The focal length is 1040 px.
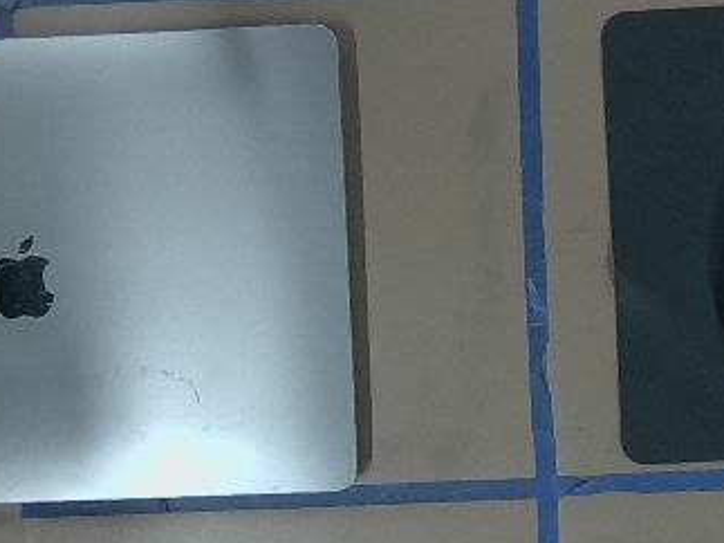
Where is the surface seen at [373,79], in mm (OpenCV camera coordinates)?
(6, -88, 493)

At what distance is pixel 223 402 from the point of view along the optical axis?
1.619 feet

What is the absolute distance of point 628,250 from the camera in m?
0.476

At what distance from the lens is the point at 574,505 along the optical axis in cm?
47.7

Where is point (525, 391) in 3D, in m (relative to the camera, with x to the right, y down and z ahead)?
(0.076, 0.056, 0.481)

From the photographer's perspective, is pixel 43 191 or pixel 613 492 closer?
pixel 613 492

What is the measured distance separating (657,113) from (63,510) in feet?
1.104

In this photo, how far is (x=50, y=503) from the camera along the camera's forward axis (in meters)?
0.509

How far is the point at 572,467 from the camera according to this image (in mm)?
478

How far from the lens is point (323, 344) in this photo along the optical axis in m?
0.488

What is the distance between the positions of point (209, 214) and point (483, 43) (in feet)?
0.488

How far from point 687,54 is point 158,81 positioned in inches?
9.60

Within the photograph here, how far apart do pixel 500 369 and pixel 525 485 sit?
56mm

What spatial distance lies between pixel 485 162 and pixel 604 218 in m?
0.061

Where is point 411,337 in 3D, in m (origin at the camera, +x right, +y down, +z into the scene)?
(0.023, 0.031, 0.488)

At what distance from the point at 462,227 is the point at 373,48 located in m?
0.092

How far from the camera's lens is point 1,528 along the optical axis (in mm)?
513

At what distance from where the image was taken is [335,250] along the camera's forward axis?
48.8 centimetres

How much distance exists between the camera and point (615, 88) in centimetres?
47.9
